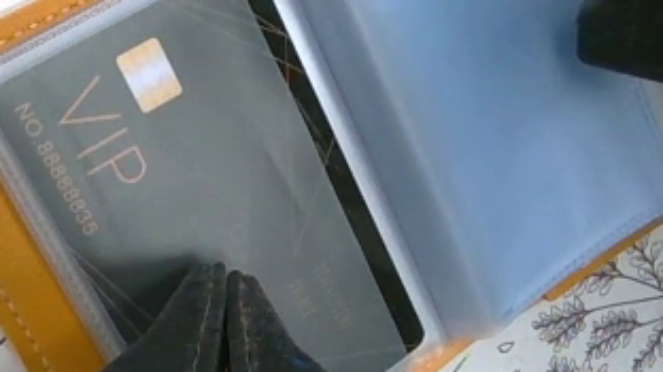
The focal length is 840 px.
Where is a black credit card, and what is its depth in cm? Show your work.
Pixel: (173, 145)
Edge pixels: (80, 270), (339, 151)
Size in the image = √((339 − 80)² + (270 − 151)²) = 285 px
True size ≈ 5.3 cm
Distance from the camera = focal length × true size ÷ size in the image = 840 × 5.3 ÷ 285 = 15.6 cm
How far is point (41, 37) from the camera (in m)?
0.14
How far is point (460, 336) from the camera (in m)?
0.17
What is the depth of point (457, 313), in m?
0.17
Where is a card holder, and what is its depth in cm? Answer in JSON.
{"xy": [385, 113], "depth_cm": 15.7}
